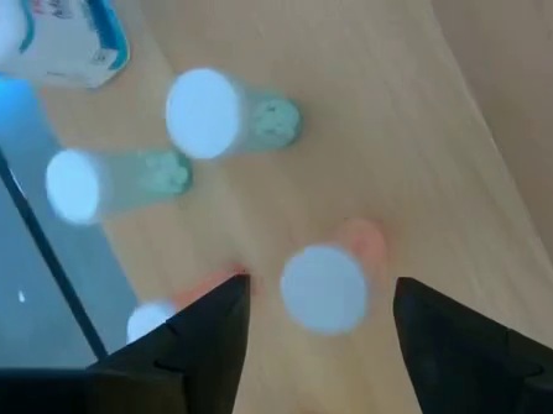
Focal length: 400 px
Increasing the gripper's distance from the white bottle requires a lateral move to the right.
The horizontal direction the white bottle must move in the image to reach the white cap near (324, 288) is right.
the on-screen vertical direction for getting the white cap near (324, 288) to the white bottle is up
